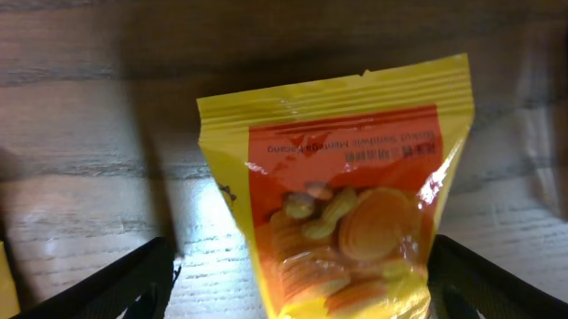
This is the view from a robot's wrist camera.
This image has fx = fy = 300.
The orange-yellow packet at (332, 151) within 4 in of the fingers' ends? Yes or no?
yes
